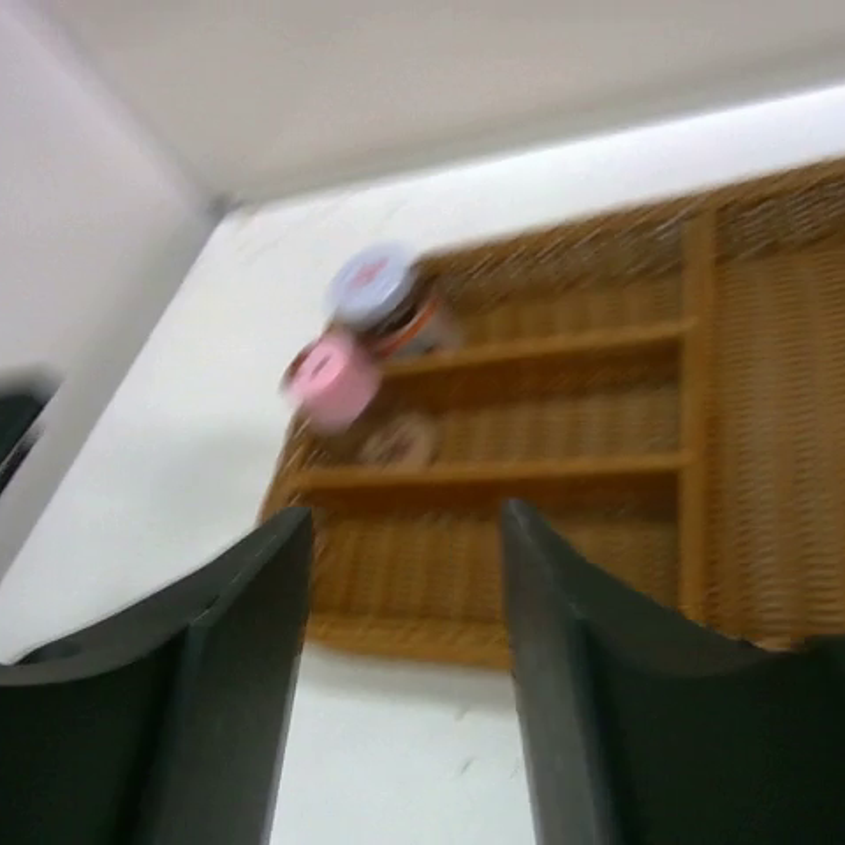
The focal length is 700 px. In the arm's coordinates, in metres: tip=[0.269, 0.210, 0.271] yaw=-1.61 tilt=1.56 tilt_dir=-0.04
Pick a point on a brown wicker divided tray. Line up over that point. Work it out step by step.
Brown wicker divided tray: at (727, 379)
Spot straight below the gripper: (670, 763)
Offset right in the picture ≈ 0.080 m
Offset up in the picture ≈ 0.196 m
Picture right, in the arm's axes = (cos(yaw), sin(yaw)) = (cos(-1.61), sin(-1.61)) = (-0.039, -0.999)
Picture up, in the arm's axes = (-sin(yaw), cos(yaw)) = (0.999, -0.039)
Move = offset right × picture right + offset up × picture up = 0.080 × (-0.039, -0.999) + 0.196 × (0.999, -0.039) = (0.193, -0.088) m
Goal = tip + move = (0.269, 0.210) + (0.193, -0.088) = (0.462, 0.122) m
Distance to move = √(0.193² + (-0.088)²) = 0.212 m
Lined up already (within 0.02 m)? 0.212 ≥ 0.02, so no
